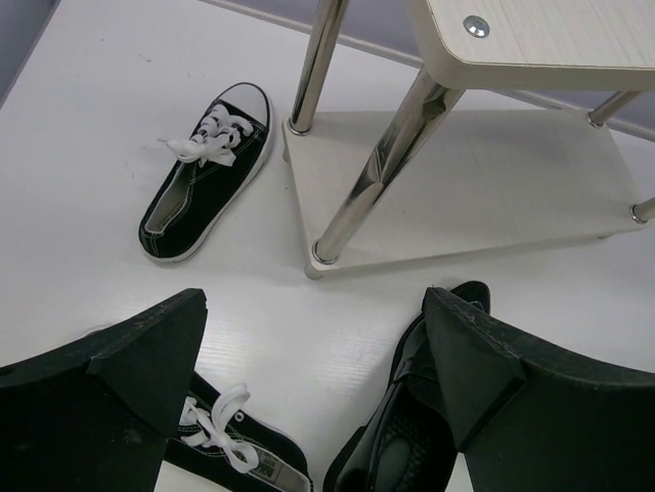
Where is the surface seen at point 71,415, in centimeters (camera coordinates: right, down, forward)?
(-4.8, 3.0, 7.3)

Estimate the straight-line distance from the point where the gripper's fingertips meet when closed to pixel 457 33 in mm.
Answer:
123

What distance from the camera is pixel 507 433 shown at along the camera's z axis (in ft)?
0.267

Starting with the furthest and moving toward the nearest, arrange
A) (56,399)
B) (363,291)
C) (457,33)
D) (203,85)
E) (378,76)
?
(378,76)
(203,85)
(363,291)
(457,33)
(56,399)

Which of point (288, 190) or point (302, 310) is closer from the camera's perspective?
point (302, 310)

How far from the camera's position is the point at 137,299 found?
0.424 metres

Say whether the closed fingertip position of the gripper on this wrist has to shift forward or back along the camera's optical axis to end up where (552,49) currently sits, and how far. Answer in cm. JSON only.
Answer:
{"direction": "forward", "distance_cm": 2.6}

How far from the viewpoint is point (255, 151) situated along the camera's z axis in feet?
1.581

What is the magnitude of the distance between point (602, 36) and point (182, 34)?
1.757ft

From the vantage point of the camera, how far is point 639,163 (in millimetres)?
687

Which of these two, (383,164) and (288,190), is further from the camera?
(288,190)

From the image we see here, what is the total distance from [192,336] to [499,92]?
2.256 ft

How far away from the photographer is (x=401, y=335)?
47.9 centimetres

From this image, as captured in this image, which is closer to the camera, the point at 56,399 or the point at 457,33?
the point at 56,399

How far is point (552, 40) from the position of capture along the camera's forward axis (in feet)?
0.584

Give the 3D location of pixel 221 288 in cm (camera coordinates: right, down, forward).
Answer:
(-12.2, 4.1, 44.9)

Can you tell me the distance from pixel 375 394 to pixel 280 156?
0.316m

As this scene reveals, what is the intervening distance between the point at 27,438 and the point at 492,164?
547mm

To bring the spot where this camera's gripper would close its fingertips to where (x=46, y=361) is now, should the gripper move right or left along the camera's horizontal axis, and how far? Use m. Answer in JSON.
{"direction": "left", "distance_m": 0.053}

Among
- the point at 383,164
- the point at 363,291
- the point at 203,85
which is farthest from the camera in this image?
the point at 203,85

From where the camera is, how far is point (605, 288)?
0.576 metres

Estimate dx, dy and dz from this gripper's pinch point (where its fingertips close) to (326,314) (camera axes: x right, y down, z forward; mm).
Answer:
(2, 56, 318)

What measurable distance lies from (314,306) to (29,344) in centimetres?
28.9

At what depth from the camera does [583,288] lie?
1.860ft

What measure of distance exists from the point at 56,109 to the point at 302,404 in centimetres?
45.0

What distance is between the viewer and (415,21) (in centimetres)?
17.5

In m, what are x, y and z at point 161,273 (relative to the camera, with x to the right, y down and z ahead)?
(-0.186, 0.023, 0.439)
